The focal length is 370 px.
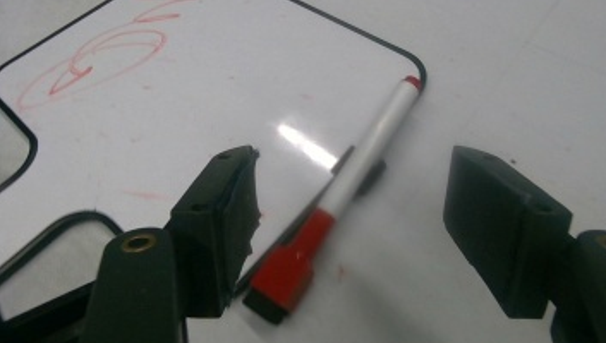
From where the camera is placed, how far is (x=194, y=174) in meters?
0.173

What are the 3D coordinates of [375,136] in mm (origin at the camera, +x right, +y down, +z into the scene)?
(33, -16, 168)

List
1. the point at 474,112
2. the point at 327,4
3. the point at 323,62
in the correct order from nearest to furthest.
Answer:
the point at 474,112
the point at 323,62
the point at 327,4

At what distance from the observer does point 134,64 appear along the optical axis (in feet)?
0.703

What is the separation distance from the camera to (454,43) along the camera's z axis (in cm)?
20.1

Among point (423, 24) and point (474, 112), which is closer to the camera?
point (474, 112)

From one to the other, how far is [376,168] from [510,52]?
0.105 metres

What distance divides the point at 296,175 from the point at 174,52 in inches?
4.39

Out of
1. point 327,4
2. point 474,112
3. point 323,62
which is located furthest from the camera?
point 327,4

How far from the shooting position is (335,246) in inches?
6.00

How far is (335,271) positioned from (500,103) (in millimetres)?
116

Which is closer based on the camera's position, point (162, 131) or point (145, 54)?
point (162, 131)

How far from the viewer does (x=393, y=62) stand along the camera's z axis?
192 millimetres

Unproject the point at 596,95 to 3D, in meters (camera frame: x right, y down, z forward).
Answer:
(0.144, -0.038, 0.174)

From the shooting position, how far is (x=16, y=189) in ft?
0.590

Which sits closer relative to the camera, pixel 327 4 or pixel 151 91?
pixel 151 91

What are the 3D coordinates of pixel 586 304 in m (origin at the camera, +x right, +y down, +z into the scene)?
(0.046, 0.022, 0.058)

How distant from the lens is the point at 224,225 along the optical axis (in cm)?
7.7

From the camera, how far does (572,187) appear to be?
0.152 metres

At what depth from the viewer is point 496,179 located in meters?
0.081

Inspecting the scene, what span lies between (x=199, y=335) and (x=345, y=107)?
0.117 metres

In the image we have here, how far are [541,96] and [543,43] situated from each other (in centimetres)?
3.9

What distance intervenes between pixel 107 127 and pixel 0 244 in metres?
0.067
